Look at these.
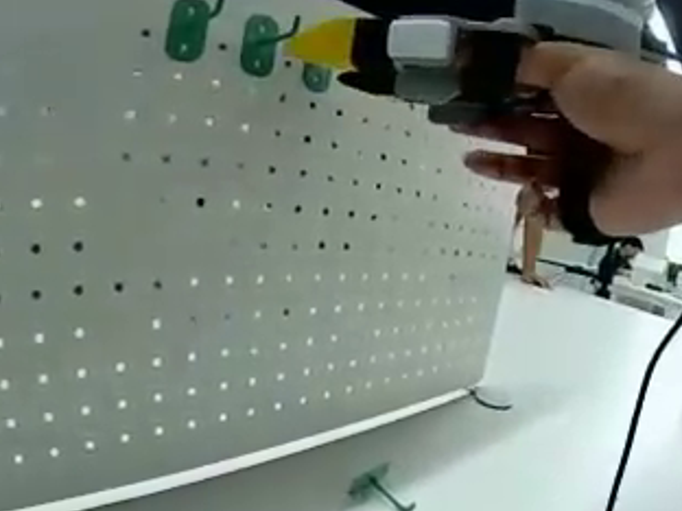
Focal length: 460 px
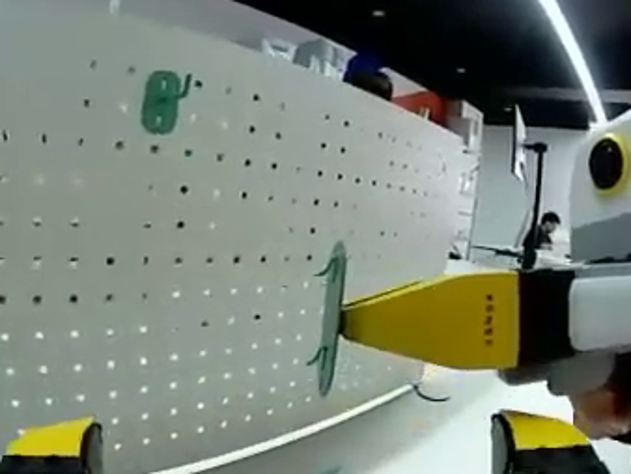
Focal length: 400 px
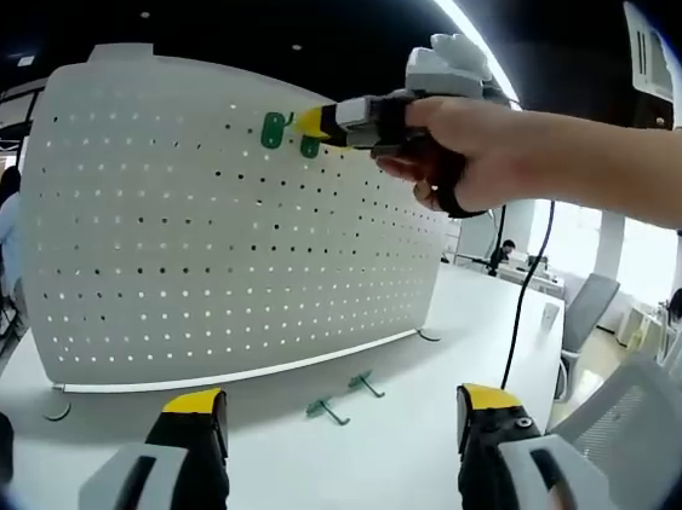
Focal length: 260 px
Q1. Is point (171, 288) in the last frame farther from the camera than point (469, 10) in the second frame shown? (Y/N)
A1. N

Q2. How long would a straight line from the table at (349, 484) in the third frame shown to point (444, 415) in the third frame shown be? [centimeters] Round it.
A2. 18

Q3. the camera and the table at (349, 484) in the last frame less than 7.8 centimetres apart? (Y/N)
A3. N

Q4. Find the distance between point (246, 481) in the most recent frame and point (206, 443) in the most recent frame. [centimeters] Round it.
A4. 17

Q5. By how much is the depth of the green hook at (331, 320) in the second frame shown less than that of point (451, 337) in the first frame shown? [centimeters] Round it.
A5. 40

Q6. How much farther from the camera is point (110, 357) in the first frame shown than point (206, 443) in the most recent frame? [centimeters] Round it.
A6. 20

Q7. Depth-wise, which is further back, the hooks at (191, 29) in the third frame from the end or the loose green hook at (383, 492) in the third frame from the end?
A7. loose green hook

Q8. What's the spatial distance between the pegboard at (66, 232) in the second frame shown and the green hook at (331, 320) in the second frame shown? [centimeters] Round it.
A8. 20

